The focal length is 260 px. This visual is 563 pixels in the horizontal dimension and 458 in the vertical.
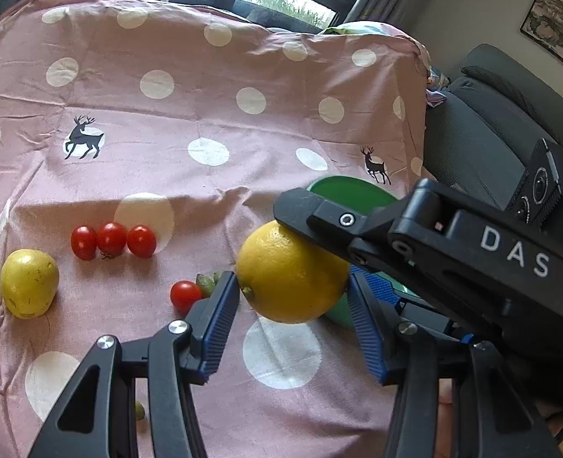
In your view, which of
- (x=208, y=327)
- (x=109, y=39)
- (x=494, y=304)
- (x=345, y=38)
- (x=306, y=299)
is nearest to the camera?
(x=494, y=304)

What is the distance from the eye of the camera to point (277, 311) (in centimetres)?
10.4

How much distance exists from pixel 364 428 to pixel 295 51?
2.181 ft

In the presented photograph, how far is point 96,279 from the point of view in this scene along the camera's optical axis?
7.28 inches

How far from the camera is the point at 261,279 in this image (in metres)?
0.101

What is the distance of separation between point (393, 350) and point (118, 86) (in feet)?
1.585

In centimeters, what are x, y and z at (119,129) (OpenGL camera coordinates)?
(-23.7, 13.9, -29.9)

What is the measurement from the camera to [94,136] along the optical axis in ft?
0.890

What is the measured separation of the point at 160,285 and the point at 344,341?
180 mm

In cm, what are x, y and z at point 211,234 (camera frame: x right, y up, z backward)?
(-7.2, -0.6, -25.9)

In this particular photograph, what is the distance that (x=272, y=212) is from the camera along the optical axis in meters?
0.302

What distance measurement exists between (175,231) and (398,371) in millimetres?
236

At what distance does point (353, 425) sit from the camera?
0.148m

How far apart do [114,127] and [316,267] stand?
0.362 m

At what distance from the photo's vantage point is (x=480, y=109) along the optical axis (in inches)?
25.08

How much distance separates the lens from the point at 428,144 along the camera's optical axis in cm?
64.9

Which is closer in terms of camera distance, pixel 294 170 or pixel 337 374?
pixel 337 374

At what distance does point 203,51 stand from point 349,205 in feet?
1.348

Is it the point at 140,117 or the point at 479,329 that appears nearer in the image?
the point at 479,329

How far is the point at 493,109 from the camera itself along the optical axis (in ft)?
1.995

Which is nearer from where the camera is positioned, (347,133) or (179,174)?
(179,174)

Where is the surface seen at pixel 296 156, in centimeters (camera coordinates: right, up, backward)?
(2.6, 12.8, -44.2)

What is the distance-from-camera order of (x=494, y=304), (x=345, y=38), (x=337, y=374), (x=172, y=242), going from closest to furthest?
(x=494, y=304), (x=337, y=374), (x=172, y=242), (x=345, y=38)
